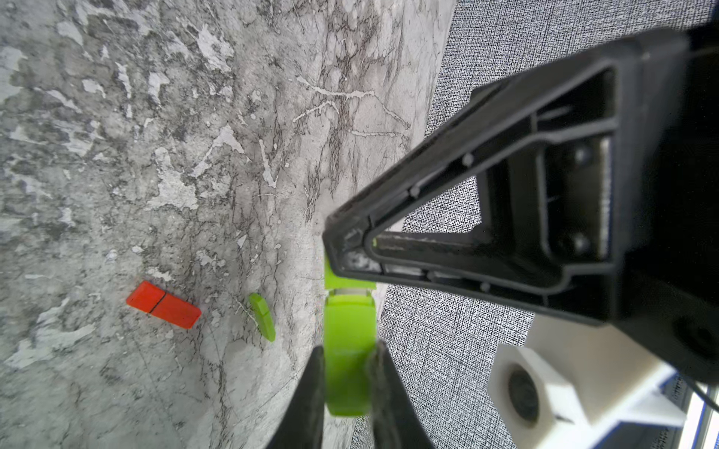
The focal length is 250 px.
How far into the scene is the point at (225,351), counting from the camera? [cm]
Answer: 26.4 cm
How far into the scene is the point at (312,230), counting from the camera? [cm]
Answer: 34.0 cm
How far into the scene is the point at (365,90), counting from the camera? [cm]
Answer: 37.8 cm
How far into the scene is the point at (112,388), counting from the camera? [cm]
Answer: 18.8 cm
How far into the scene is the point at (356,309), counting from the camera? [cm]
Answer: 8.5 cm
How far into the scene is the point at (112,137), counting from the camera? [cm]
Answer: 16.2 cm
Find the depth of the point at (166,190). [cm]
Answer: 19.2 cm
